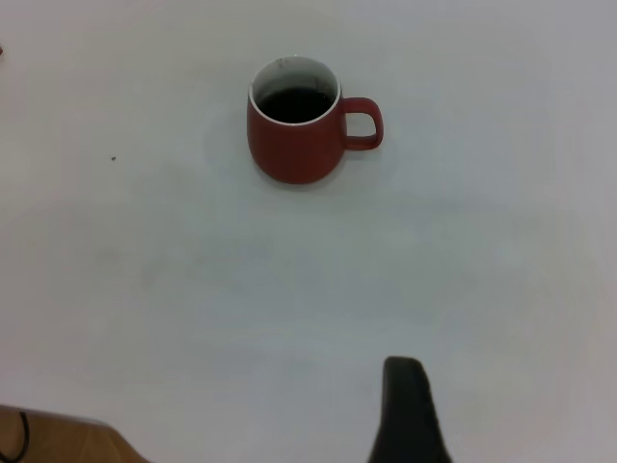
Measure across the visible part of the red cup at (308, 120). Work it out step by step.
Physical size ≈ 11.3 cm
Endpoints: (275, 61), (335, 166)
Size in the image = √((335 − 275)² + (166 − 61)²) = 121 px
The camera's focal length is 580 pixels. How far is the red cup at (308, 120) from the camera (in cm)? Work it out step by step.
Distance = focal length × physical size / size in the image = 580 × 11.3 / 121 = 54.2 cm
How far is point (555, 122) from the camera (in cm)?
61.3
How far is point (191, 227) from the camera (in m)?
0.55
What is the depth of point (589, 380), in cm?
48.4
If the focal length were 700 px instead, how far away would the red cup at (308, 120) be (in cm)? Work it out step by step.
Distance = focal length × physical size / size in the image = 700 × 11.3 / 121 = 65.4 cm
